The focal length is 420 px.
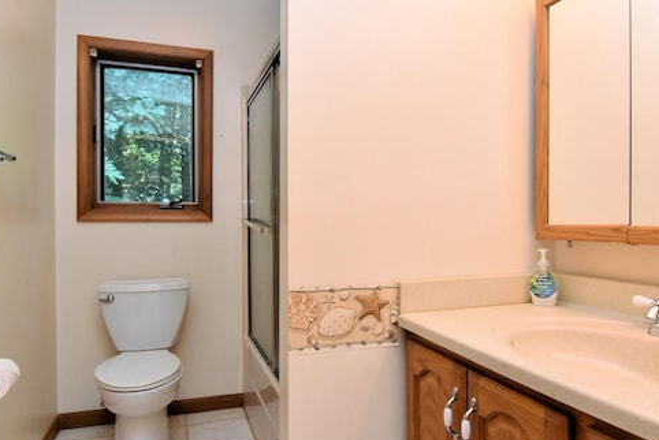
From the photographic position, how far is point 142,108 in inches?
96.8

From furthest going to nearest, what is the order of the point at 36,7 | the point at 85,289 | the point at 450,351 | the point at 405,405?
the point at 85,289, the point at 36,7, the point at 405,405, the point at 450,351

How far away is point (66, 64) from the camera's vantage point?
2245 mm

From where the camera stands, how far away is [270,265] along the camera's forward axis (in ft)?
5.91

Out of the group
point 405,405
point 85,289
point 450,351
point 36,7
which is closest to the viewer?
point 450,351

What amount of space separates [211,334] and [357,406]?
1.42 meters

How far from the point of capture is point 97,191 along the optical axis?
2348 mm

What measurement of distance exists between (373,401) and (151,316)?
1.35 metres

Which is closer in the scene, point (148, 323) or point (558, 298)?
point (558, 298)

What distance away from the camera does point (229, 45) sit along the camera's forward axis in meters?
2.51

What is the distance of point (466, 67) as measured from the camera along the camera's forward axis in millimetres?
1401

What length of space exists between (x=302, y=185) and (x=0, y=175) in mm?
1157

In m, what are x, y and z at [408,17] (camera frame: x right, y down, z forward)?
(0.25, -0.64, 1.33)

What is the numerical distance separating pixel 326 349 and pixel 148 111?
74.6 inches

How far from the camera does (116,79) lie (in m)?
2.42

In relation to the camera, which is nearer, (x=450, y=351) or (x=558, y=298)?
(x=450, y=351)

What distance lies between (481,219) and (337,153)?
56 centimetres

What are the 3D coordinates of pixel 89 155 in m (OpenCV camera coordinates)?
(-1.29, -0.35, 2.28)

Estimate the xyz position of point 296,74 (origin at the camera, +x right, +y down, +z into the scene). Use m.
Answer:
(-0.10, -0.42, 1.22)

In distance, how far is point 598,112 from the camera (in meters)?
1.31

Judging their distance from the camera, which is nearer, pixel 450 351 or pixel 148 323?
pixel 450 351

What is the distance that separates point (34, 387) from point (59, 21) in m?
1.83

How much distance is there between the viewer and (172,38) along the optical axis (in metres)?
2.41
